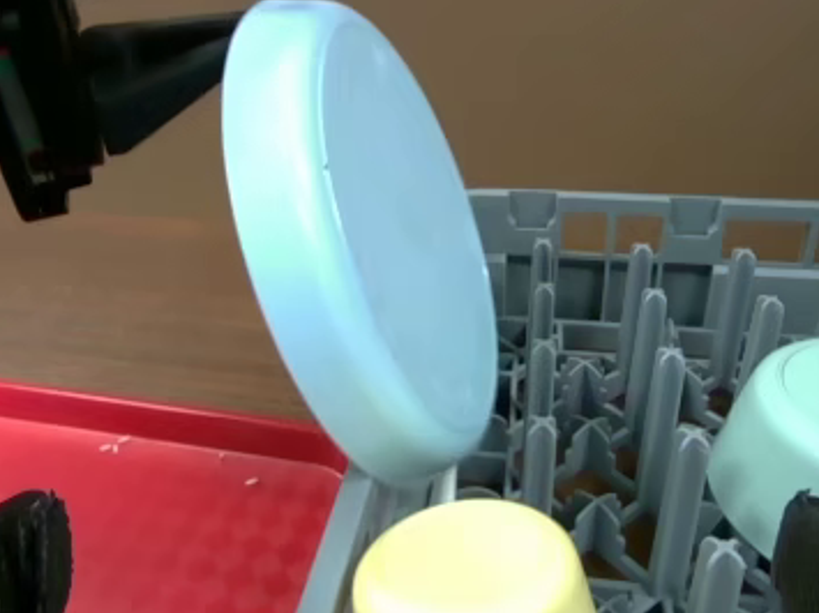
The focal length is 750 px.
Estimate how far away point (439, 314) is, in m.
0.249
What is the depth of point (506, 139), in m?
0.600
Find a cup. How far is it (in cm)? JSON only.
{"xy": [469, 604], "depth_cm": 16.8}
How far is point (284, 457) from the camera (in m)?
0.383
